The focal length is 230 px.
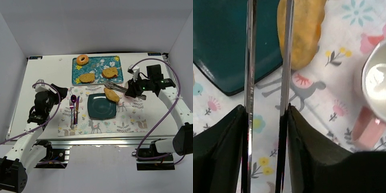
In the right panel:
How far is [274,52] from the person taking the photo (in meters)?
0.306

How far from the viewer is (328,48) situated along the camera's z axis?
0.311 meters

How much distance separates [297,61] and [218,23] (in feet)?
0.439

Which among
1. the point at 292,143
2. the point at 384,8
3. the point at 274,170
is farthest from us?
the point at 274,170

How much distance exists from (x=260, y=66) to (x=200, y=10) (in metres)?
0.120

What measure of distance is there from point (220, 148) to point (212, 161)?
11mm

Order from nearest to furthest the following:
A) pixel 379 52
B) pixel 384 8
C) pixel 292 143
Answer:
pixel 292 143
pixel 379 52
pixel 384 8

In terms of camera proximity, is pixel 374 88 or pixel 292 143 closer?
pixel 292 143

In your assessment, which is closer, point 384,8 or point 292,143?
point 292,143

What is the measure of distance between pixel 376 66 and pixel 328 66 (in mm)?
60

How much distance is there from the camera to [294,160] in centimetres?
9.3

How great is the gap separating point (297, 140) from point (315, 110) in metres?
0.228

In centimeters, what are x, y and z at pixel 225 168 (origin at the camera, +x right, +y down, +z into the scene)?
(-2.5, 2.8, 9.0)

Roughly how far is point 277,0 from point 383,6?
13.9 cm

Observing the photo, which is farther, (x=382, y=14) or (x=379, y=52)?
(x=382, y=14)

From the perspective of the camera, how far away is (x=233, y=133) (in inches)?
4.03

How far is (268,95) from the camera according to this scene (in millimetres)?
326

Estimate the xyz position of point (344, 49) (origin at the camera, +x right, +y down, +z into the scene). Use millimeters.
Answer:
(73, -62, 309)

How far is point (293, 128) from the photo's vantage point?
0.106 m

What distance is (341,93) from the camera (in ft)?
1.028

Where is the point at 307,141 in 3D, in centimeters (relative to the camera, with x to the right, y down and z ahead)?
(0.7, 1.7, 9.0)

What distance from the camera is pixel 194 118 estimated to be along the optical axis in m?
0.342

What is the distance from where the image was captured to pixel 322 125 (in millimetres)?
320
